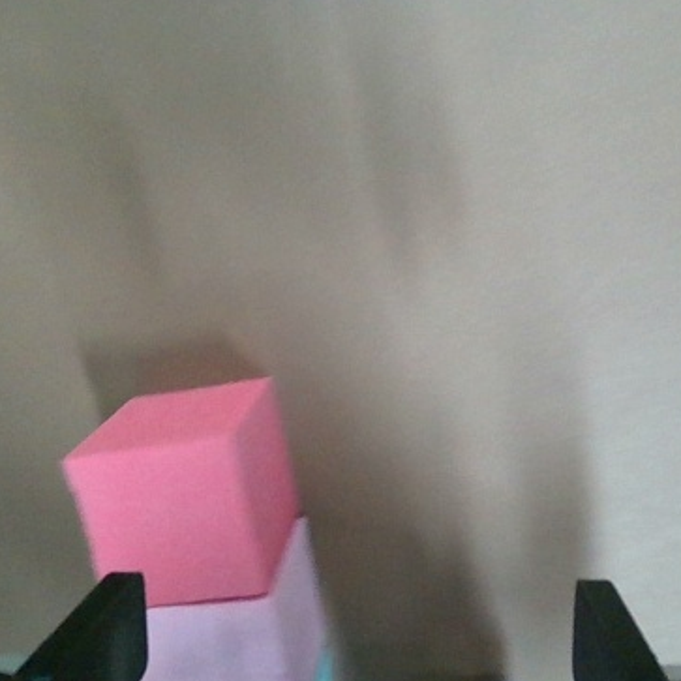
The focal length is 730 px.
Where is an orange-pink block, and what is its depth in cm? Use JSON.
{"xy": [182, 483], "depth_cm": 23.9}
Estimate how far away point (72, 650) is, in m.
0.119
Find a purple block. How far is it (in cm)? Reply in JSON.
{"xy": [233, 666], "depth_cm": 25.7}
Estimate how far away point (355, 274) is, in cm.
27.8
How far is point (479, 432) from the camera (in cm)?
29.2
